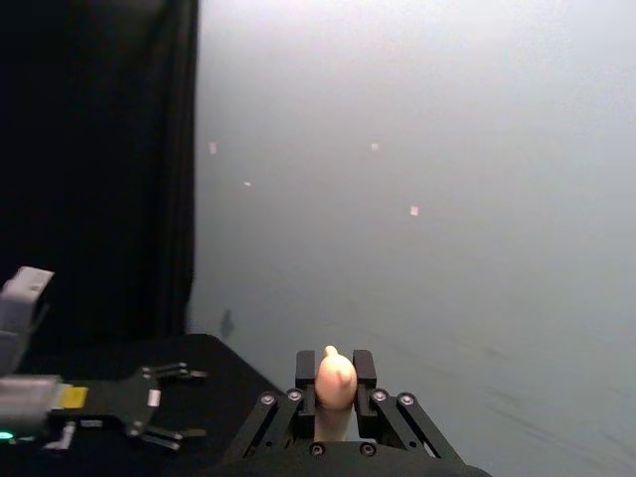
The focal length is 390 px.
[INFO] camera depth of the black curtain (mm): 918
